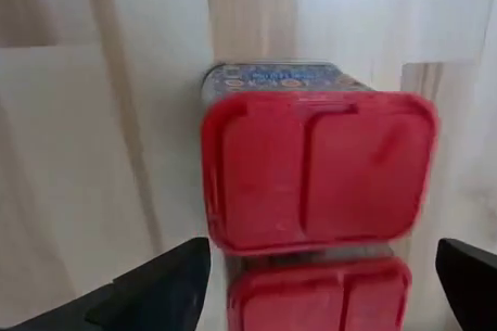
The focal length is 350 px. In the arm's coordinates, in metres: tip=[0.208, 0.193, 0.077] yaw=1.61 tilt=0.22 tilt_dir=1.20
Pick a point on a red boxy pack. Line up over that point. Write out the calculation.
Red boxy pack: pixel (317, 174)
Where the gripper would land: (324, 245)
Gap right in the image ~ -0.003 m
Gap up in the image ~ 0.025 m
Image right, in the arm's axes = (cos(yaw), sin(yaw)) = (cos(1.61), sin(1.61)) = (-0.039, 0.999)
Image up, in the arm's axes = (-sin(yaw), cos(yaw)) = (-0.999, -0.039)
Move = gap right * image right + gap up * image up = -0.003 * (-0.039, 0.999) + 0.025 * (-0.999, -0.039) = (-0.025, -0.004) m
Target = tip + move = (0.208, 0.193) + (-0.025, -0.004) = (0.183, 0.189) m
Length of the move = sqrt((-0.025)**2 + (-0.004)**2) = 0.025 m
Lined up before moving (within 0.02 m)? 0.025 >= 0.02, so no
